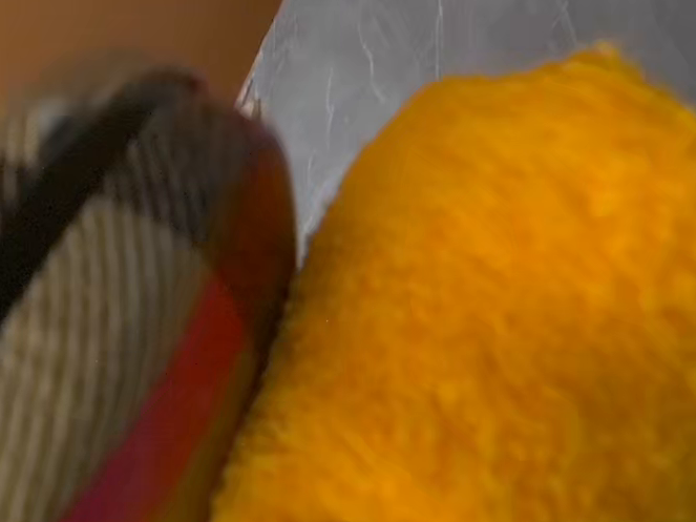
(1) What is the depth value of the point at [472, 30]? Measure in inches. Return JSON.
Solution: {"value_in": 19.0}
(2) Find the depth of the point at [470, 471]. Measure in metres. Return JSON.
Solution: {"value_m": 0.063}
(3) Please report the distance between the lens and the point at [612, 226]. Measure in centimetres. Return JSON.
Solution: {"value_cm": 6.4}
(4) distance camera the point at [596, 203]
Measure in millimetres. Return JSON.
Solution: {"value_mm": 65}
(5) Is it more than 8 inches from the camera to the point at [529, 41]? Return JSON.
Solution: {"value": true}
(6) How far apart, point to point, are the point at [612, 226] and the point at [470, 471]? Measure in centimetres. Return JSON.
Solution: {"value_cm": 2.3}
